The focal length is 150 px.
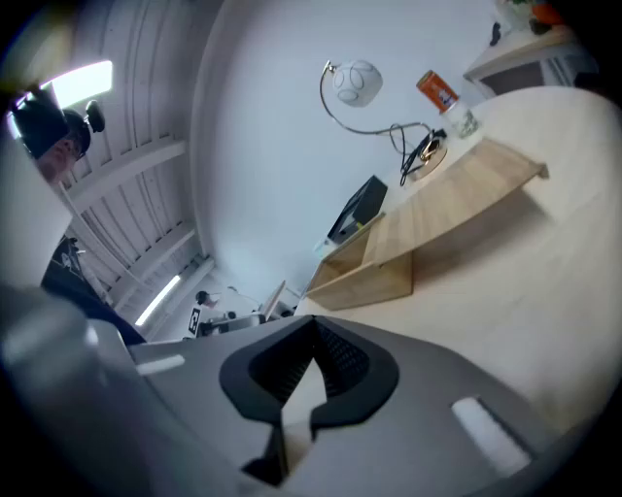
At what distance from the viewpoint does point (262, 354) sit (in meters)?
0.06

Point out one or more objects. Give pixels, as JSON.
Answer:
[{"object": "box", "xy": [375, 271]}]
